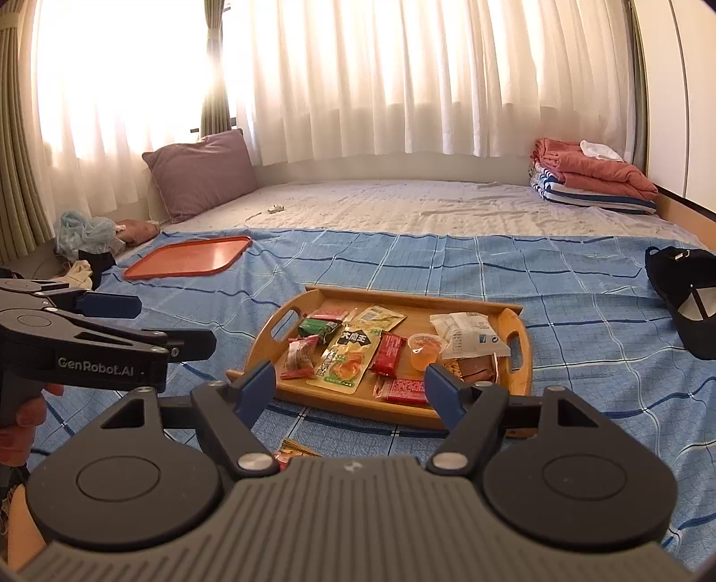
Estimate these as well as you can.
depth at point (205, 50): 140.1cm
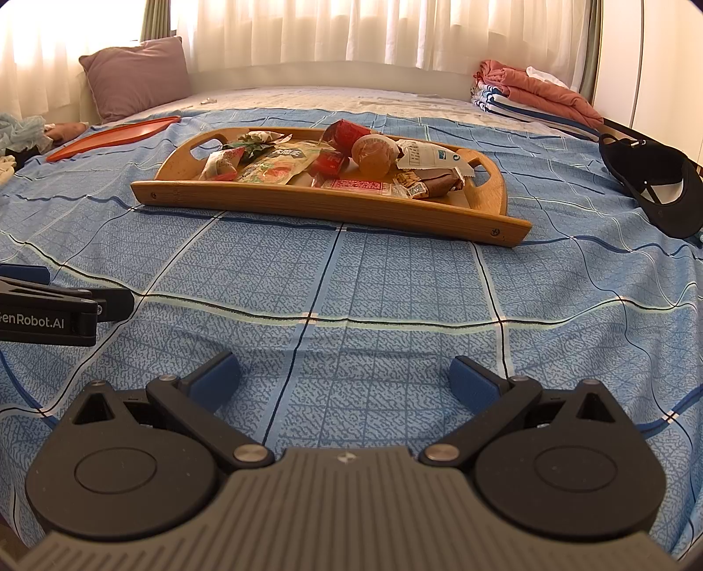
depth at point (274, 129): 46.1cm
